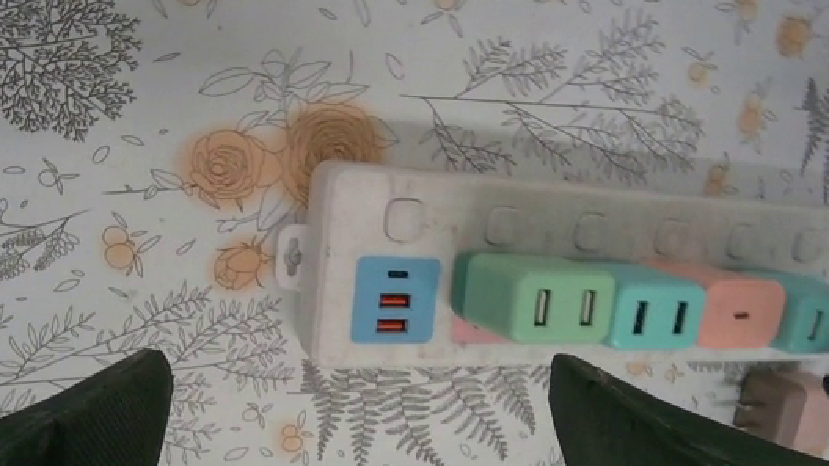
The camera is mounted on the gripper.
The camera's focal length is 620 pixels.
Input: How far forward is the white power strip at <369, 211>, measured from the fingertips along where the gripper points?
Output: About 8.4 cm
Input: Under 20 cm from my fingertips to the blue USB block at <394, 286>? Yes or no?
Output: Yes
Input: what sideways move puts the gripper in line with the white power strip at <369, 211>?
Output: 0.4 cm right
